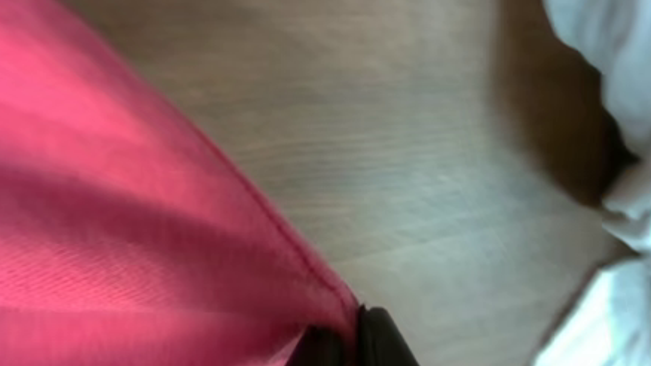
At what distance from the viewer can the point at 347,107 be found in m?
0.18

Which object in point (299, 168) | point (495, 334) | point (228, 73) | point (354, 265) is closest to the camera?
point (228, 73)

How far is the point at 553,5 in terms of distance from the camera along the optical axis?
0.618ft

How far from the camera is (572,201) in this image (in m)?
0.25

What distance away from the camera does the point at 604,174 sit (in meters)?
0.25

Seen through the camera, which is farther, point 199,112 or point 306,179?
point 306,179

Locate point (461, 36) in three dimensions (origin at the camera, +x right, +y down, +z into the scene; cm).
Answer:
(5.5, -5.9, 18.7)

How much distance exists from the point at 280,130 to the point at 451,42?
0.251 ft

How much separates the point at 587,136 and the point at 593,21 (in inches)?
2.83

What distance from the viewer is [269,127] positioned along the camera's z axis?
178mm

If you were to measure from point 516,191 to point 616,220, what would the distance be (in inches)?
1.84

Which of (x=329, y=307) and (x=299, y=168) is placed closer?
(x=329, y=307)

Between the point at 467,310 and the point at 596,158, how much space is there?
10.5 cm

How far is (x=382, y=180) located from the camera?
204mm

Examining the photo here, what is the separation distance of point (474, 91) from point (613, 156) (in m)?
0.10

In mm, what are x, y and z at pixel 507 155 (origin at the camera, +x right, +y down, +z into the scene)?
(86, -13, 221)

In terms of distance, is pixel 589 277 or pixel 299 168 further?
pixel 589 277

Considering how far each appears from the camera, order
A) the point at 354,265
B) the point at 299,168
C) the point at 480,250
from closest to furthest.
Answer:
the point at 299,168
the point at 354,265
the point at 480,250

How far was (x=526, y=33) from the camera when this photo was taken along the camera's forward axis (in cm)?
19.7

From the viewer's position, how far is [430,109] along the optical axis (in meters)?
0.20

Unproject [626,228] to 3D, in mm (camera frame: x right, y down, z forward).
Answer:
(135, 20, 207)

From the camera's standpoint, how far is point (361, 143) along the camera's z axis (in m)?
0.19

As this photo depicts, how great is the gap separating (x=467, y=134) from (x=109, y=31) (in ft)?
0.47
